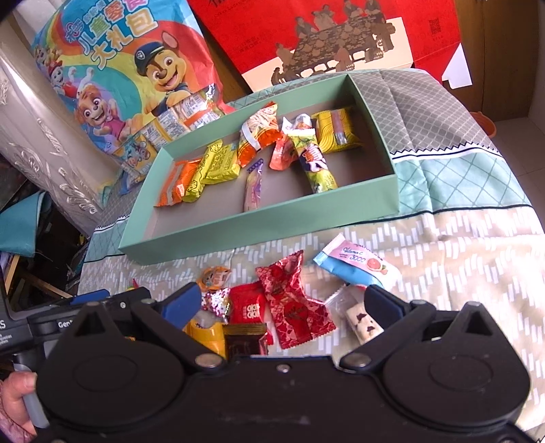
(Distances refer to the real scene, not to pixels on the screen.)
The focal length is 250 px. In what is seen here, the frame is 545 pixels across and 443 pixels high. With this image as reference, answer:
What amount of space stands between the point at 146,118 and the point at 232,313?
0.42m

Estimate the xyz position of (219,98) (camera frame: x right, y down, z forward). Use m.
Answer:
(-0.122, -0.246, 0.442)

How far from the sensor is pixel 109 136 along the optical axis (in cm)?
45.5

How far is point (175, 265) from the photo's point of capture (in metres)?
0.34

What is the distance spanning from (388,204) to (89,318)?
24.9 centimetres

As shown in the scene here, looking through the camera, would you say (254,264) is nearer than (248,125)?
Yes

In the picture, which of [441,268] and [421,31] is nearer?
[441,268]

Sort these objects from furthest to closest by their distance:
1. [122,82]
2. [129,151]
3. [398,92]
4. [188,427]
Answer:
[129,151] → [122,82] → [398,92] → [188,427]

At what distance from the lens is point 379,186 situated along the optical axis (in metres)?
0.21

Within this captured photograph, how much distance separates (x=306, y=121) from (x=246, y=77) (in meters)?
0.20

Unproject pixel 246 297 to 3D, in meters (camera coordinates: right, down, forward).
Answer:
(-0.036, 0.075, 0.255)

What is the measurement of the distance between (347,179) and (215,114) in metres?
0.31

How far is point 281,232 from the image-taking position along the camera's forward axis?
0.918 feet

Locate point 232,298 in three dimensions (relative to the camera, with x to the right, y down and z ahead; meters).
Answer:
(-0.054, 0.080, 0.266)

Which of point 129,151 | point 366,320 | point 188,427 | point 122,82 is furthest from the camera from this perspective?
point 129,151

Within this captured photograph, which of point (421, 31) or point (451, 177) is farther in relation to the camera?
point (421, 31)

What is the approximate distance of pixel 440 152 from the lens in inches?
10.47

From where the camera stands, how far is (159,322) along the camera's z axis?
0.07 m

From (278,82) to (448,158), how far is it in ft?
1.22

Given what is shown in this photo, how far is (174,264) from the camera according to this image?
1.113ft

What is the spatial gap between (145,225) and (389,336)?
1.389ft

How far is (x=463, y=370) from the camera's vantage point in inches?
1.66

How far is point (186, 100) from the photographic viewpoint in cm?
41.7
